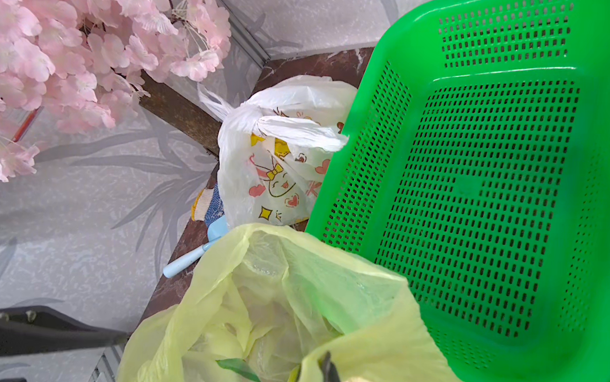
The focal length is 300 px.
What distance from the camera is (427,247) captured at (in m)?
0.350

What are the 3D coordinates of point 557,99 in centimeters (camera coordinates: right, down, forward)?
(28.7, -9.6, 33.1)

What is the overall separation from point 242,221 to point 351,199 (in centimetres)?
18.8

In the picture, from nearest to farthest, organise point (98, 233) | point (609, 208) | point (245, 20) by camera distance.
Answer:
point (609, 208) → point (98, 233) → point (245, 20)

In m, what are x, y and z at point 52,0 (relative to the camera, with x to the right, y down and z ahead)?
(-0.265, -0.187, 0.331)

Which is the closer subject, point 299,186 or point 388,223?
point 388,223

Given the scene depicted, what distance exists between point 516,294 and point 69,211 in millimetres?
745

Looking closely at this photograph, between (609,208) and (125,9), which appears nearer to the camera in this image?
(609,208)

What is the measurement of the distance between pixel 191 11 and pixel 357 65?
0.311 meters

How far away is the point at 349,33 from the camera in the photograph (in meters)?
0.602

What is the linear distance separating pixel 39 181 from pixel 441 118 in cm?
69.4

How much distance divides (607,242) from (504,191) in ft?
0.445

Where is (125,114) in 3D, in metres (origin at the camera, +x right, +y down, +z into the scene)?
(-0.255, -0.100, 0.440)

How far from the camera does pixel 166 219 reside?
2.398 ft

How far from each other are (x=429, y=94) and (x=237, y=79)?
0.521 metres

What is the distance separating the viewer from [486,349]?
275 millimetres

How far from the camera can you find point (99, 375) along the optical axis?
0.661m

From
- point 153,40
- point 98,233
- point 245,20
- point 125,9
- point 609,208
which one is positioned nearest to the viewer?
point 609,208

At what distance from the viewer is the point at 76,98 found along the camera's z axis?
1.306ft

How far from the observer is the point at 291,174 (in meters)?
0.445

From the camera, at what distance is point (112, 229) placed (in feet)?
2.155

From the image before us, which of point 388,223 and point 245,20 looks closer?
point 388,223

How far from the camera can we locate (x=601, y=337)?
0.581ft
